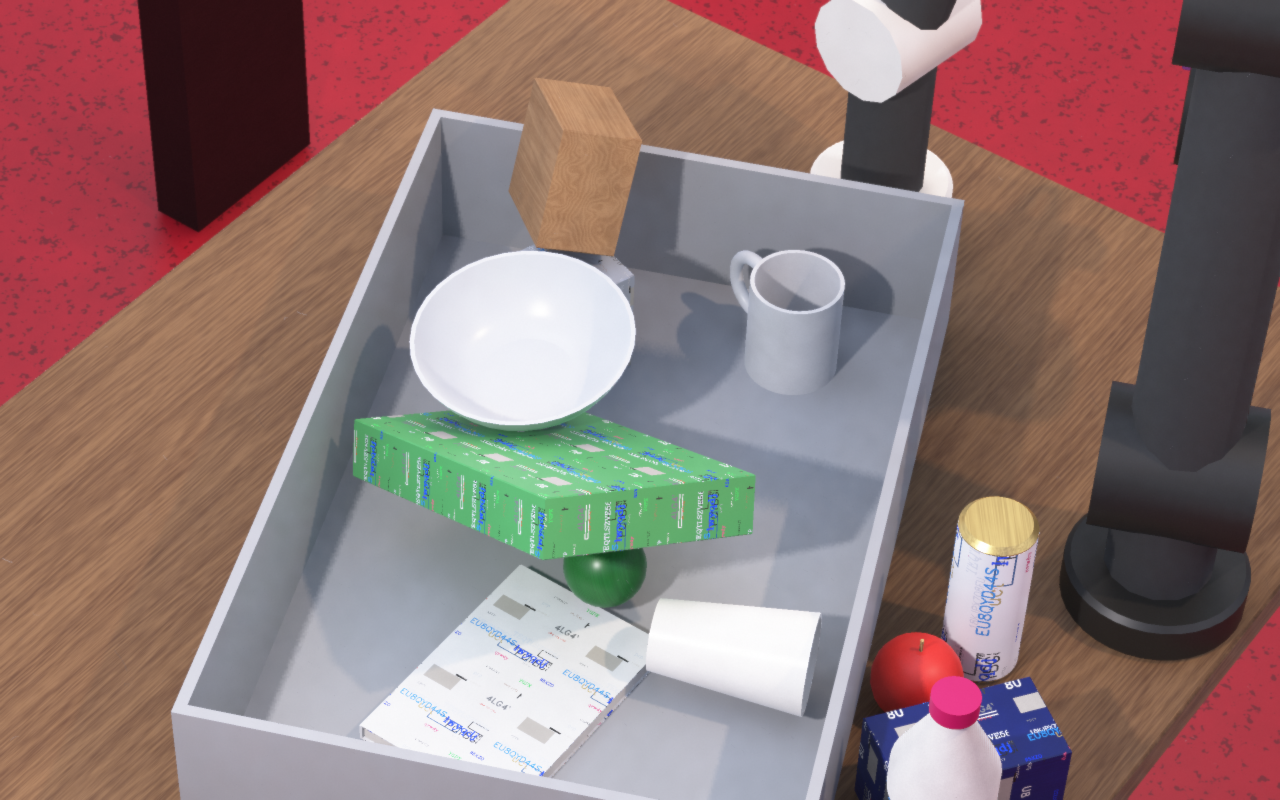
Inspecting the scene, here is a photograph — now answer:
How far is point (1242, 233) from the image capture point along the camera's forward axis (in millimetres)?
1980

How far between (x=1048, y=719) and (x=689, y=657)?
9.36 inches

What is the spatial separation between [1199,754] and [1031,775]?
1.102 meters

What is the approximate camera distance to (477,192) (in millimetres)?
2454

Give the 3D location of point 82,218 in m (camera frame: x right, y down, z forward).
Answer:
(-0.620, -0.202, 3.615)

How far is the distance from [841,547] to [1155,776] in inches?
36.69

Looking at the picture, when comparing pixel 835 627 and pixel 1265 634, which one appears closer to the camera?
pixel 835 627

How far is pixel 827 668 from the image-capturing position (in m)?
2.193

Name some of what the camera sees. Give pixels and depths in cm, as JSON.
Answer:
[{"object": "bowl", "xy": [522, 340], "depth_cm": 228.2}, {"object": "can", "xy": [990, 586], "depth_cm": 212.0}]

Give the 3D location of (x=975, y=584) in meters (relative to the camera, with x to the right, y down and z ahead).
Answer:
(0.219, 0.121, 2.124)

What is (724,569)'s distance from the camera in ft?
7.397

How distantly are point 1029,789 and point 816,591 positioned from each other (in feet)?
0.799

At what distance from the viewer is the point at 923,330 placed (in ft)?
7.420

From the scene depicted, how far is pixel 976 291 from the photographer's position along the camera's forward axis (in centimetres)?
246.9

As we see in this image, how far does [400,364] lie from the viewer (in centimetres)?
238.9

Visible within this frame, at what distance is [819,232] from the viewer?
2404 millimetres

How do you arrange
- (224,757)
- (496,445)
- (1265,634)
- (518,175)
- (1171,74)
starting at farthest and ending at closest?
1. (1171,74)
2. (1265,634)
3. (518,175)
4. (496,445)
5. (224,757)

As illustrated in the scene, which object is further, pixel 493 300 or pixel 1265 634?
pixel 1265 634
